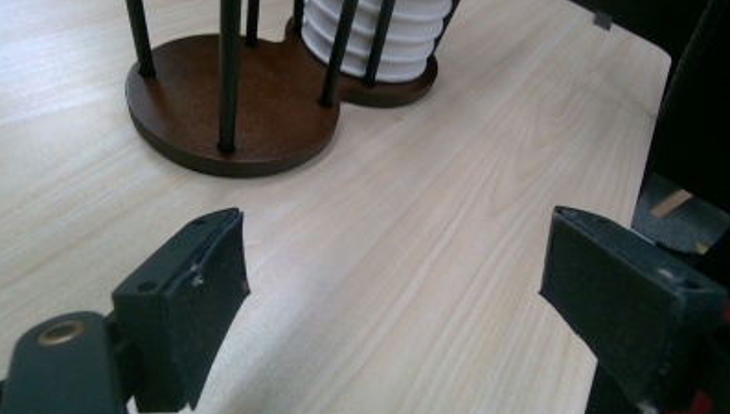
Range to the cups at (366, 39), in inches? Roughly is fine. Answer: 9 inches
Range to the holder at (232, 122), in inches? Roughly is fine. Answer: 7 inches
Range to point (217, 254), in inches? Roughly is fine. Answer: 3 inches
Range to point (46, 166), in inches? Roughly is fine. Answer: 6 inches
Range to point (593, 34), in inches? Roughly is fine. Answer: 17 inches
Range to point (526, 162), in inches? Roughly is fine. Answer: 10 inches
